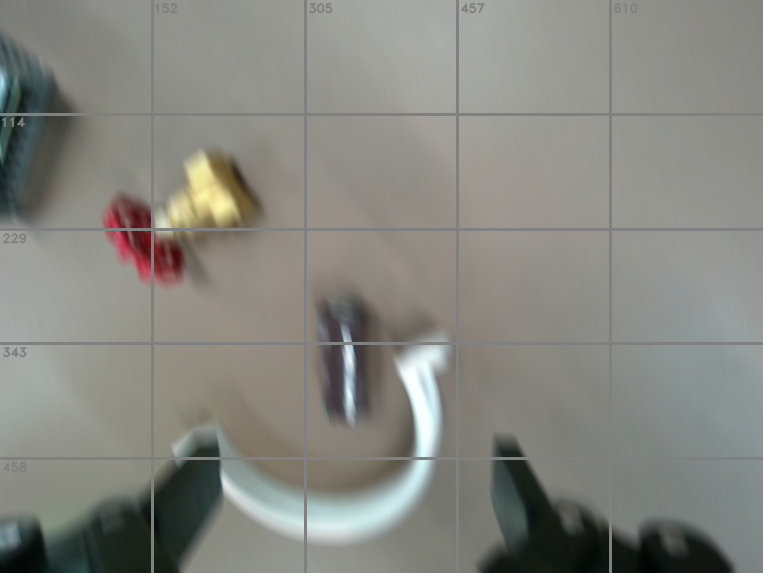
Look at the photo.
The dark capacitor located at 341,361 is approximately 25 millimeters in width.
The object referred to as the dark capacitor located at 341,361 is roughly 67 millimeters long.
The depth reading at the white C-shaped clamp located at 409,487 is 264 millimeters.
